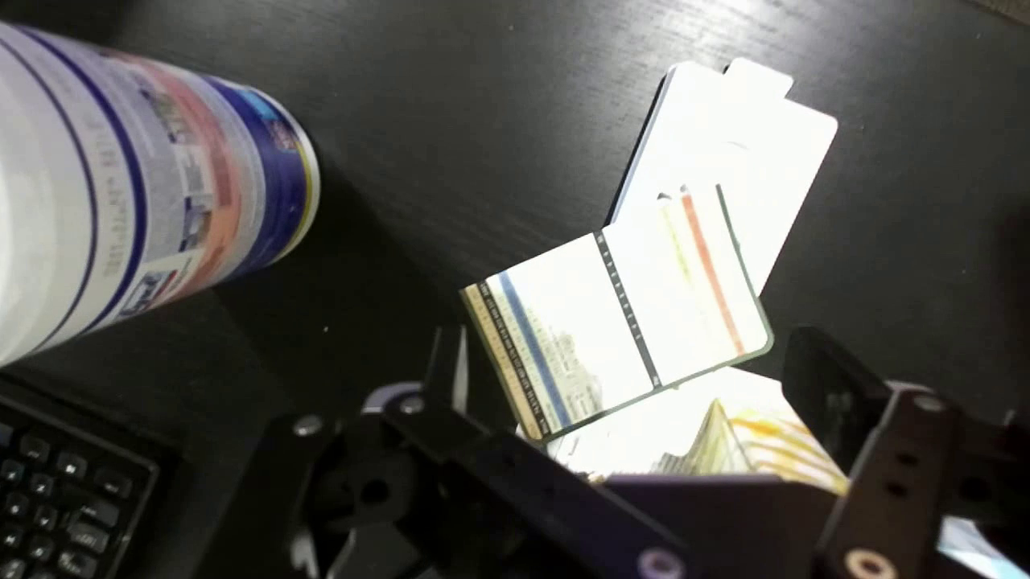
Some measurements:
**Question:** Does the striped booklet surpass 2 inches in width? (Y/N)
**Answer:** Y

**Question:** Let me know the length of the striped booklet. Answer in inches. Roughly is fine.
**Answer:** 6

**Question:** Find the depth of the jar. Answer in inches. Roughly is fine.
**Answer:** 8

